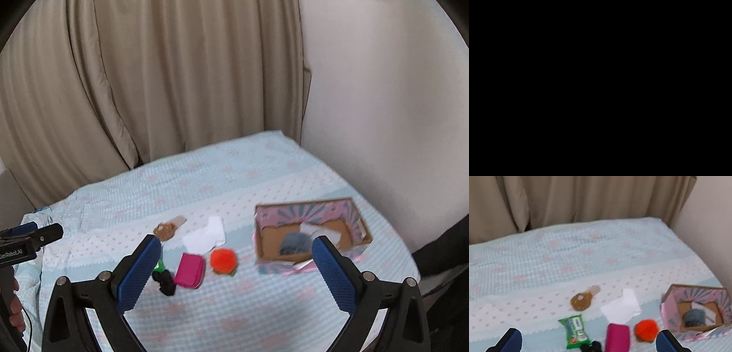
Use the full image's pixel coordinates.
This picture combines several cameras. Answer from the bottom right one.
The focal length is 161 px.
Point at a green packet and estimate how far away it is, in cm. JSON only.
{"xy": [575, 332], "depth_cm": 46.2}
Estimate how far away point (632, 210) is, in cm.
93.6
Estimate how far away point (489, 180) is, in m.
0.512
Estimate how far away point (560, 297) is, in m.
0.580
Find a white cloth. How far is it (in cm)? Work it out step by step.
Location: (622, 308)
Edge pixels: (615, 299), (630, 319)
Apparent size = sqrt((630 - 615)^2 + (319 - 299)^2) = 25 px
True size: about 9.3 cm
Distance from the camera = focal length * true size / apparent size = 161 * 9.3 / 25 = 59.9 cm
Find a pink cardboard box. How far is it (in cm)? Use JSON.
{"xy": [672, 307], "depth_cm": 48.6}
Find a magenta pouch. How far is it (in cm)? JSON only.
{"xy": [617, 340], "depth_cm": 44.1}
